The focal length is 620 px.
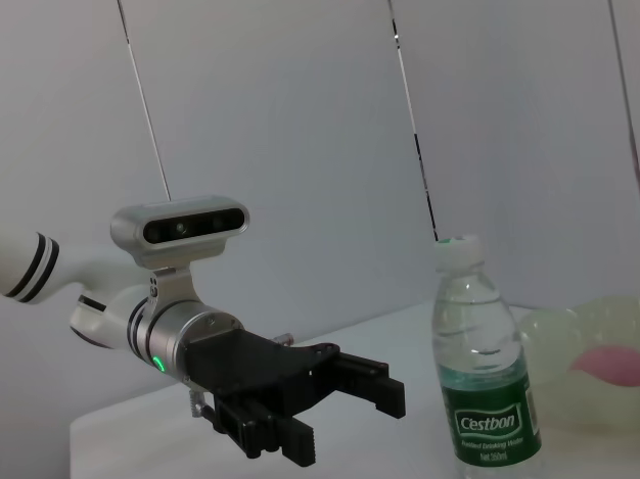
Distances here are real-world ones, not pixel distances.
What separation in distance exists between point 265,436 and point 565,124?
540mm

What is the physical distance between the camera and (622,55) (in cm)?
62.1

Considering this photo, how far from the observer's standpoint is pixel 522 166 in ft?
2.60

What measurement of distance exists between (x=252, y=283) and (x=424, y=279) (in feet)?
0.95

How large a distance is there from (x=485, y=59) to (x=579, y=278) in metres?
0.30

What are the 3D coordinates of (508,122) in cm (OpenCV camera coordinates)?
(24.2, -15.1, 79.6)

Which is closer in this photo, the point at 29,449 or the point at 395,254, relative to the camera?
the point at 29,449

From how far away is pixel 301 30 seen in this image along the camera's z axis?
93.0cm

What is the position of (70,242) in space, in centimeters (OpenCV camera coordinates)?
(-33.2, 0.4, 83.5)

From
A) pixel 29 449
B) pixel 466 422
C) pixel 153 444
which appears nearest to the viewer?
pixel 466 422

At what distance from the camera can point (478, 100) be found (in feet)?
2.75

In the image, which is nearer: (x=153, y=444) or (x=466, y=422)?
(x=466, y=422)

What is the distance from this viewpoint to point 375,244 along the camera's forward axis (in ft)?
3.25

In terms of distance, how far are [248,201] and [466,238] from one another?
1.787 ft

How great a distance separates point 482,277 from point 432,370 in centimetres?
32.0

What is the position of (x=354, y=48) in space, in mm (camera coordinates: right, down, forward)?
(53, -295, 959)

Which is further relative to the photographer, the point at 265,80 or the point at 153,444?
the point at 265,80

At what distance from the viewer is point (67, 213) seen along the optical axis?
32.75 inches

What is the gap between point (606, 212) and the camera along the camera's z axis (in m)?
0.69

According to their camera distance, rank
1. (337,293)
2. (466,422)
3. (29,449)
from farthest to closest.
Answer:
(337,293), (29,449), (466,422)

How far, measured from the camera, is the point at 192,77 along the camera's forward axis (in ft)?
2.89

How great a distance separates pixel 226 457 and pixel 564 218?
0.48 meters

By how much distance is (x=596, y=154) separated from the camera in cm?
68.1
